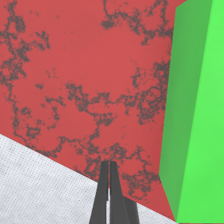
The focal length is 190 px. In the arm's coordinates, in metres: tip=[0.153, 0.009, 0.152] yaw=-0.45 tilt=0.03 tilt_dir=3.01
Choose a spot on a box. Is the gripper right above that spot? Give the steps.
Box: pixel (223, 113)
Spot straight below the gripper: (110, 116)
Error right in the picture ≈ 0.088 m
Error up in the picture ≈ 0.031 m
Picture right, in the arm's axes = (cos(yaw), sin(yaw)) = (cos(-0.45), sin(-0.45)) = (0.900, -0.435)
Picture up, in the arm's axes = (-sin(yaw), cos(yaw)) = (0.435, 0.900)
Move = error right * picture right + error up * picture up = 0.088 * (0.900, -0.435) + 0.031 * (0.435, 0.900) = (0.093, -0.010) m
New position = tip + move = (0.153, 0.009) + (0.093, -0.010) = (0.246, -0.001) m
Length of the move = sqrt(0.093^2 + (-0.010)^2) = 0.094 m
Lined up (within 0.02 m)? 0.094 >= 0.02, so no
